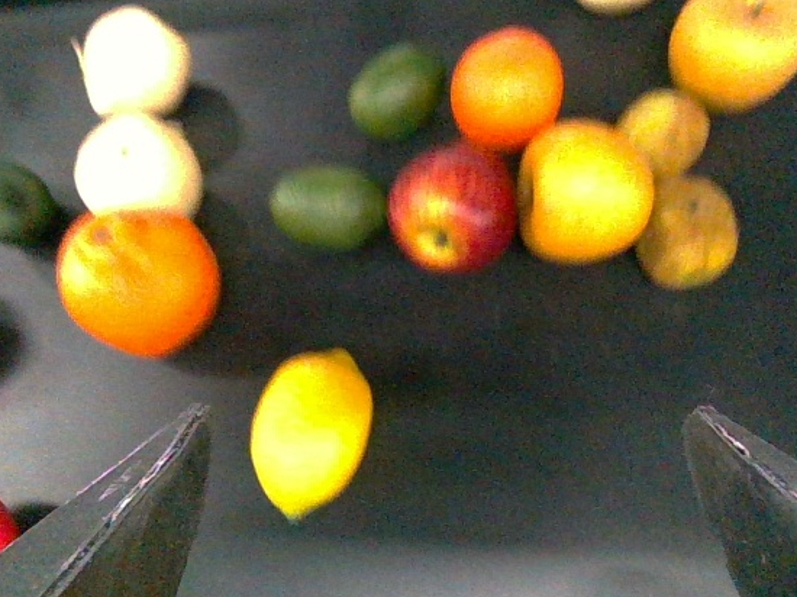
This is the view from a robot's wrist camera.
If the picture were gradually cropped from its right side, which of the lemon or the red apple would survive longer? The lemon
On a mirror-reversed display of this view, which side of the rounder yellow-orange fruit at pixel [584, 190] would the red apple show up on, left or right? Right
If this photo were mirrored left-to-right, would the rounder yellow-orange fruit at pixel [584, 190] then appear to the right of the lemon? No
